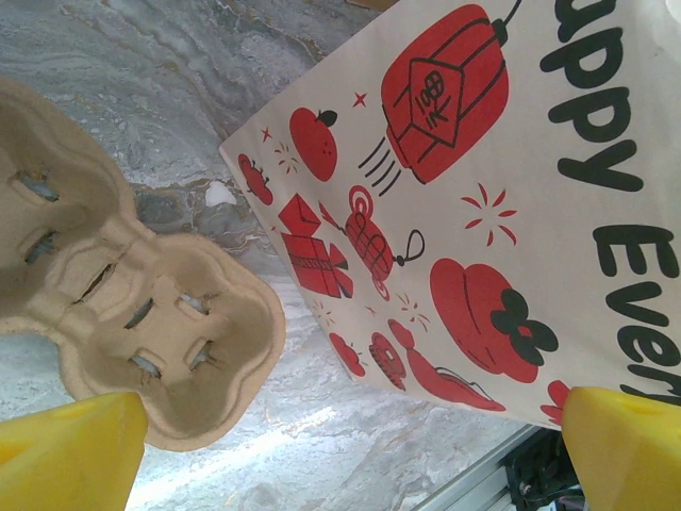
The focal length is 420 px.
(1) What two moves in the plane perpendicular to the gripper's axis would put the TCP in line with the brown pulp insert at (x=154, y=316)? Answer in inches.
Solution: left 4.7 inches, down 2.8 inches
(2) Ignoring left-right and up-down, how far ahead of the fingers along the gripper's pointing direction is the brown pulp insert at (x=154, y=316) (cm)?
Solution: 14.4 centimetres
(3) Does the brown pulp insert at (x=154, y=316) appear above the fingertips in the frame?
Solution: yes
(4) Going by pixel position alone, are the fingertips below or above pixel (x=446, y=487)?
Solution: above
